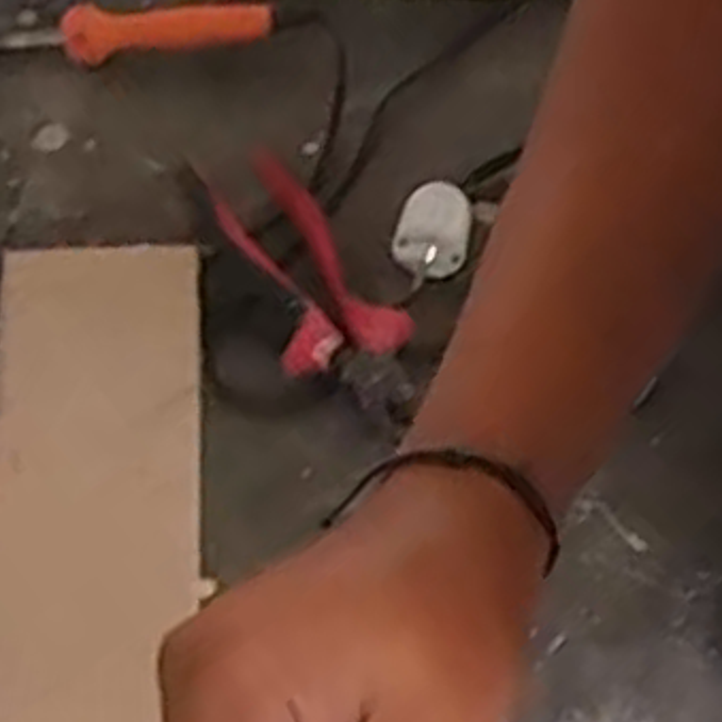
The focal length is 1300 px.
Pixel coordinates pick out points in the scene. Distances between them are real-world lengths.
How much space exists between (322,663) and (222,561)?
1.006ft

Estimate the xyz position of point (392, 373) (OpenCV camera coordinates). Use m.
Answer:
(0.016, 0.006, 0.624)

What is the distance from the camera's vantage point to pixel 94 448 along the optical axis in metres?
0.597

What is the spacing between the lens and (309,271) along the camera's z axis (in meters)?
0.676

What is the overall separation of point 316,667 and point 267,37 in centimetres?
53.8

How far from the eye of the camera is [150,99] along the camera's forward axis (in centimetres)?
73.1

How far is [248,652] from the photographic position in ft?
0.910

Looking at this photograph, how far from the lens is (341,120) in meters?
0.727

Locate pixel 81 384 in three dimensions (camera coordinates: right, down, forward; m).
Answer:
(-0.129, 0.011, 0.614)

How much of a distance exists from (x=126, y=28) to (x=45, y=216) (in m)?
0.142

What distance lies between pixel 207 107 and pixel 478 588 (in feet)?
1.579

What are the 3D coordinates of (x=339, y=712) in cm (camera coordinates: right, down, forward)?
(-0.4, 7.6, 27.9)

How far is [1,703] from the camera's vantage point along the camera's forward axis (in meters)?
0.523

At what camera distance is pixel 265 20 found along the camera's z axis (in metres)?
0.756

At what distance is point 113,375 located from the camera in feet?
2.038

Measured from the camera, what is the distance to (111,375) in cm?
62.0
